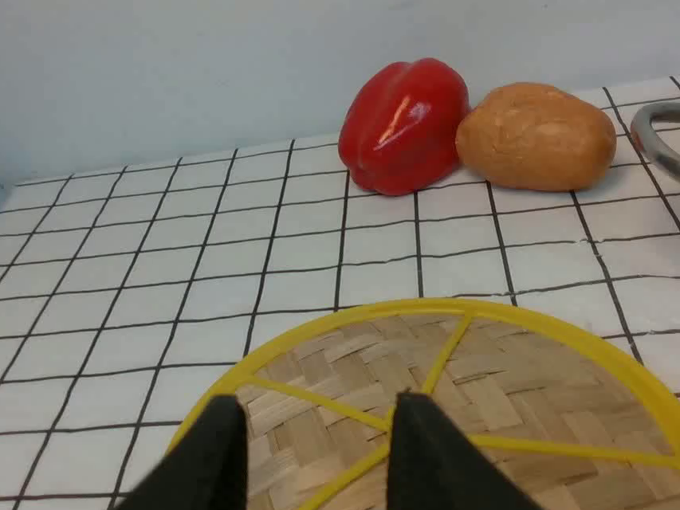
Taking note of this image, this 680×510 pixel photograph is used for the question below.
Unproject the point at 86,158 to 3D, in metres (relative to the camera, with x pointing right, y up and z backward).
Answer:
(-0.213, 0.081, -0.597)

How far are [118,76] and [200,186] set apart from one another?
0.358 ft

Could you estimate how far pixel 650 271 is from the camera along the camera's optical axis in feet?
1.253

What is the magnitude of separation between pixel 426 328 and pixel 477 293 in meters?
0.059

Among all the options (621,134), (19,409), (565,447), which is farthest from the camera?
(621,134)

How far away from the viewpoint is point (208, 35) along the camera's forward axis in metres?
0.535

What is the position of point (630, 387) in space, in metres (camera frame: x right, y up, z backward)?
(0.117, -0.054, -0.299)

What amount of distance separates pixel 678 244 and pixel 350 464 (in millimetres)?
232

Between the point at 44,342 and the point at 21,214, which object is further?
the point at 21,214

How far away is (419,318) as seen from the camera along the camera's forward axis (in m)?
0.352

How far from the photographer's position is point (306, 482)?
0.271 m

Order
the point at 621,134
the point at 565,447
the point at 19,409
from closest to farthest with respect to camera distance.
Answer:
the point at 565,447, the point at 19,409, the point at 621,134

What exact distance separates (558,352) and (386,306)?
8.8cm

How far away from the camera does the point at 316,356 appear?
336mm

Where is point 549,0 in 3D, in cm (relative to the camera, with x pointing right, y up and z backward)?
(14.6, 17.9, -51.9)

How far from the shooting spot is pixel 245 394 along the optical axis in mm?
325

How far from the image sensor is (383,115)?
1.522 ft

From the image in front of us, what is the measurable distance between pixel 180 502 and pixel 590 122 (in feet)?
1.291

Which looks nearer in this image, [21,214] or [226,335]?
[226,335]

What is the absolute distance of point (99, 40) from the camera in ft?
1.764

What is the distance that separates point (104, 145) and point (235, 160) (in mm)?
115

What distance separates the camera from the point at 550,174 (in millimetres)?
435

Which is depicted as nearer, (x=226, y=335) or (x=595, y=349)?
(x=595, y=349)
